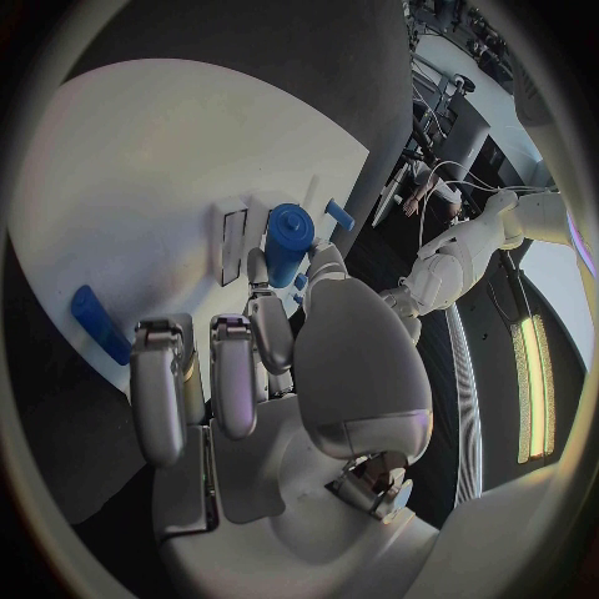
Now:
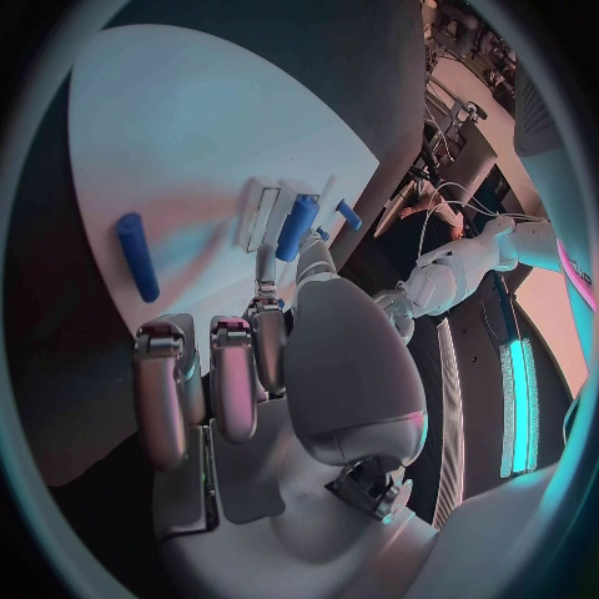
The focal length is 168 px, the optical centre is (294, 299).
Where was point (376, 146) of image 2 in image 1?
[363, 134]
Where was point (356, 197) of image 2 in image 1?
[347, 194]
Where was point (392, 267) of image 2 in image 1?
[394, 255]
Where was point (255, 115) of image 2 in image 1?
[198, 131]
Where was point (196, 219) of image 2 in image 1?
[155, 266]
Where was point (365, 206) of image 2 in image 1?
[357, 202]
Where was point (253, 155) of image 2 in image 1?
[208, 178]
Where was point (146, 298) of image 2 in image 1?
[119, 361]
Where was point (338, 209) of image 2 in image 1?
[328, 210]
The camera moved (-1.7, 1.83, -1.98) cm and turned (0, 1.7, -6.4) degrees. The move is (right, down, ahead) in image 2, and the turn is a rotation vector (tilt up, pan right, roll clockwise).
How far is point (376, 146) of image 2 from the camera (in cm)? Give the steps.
Same point in image 1: (363, 134)
Lens distortion: too large to triangulate
Estimated depth ≈ 20.9 cm
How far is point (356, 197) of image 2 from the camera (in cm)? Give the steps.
Same point in image 1: (347, 194)
Lens distortion: too large to triangulate
Estimated depth ≈ 28.5 cm
